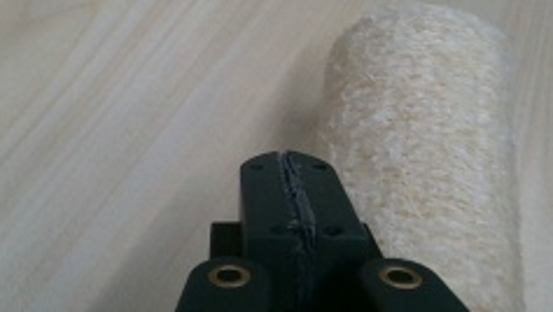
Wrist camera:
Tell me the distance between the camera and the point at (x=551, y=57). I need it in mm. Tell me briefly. Estimated at 204 mm.
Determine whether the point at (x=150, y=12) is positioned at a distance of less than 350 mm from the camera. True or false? true
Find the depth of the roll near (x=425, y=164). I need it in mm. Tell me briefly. Somewhere near 120 mm.
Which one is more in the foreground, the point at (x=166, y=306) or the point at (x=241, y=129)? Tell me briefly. The point at (x=166, y=306).
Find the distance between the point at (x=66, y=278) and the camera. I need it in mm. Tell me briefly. About 127 mm from the camera.
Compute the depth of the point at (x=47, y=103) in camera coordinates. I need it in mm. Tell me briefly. Close to 150 mm.
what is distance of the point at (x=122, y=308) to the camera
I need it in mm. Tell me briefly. Depth: 126 mm.
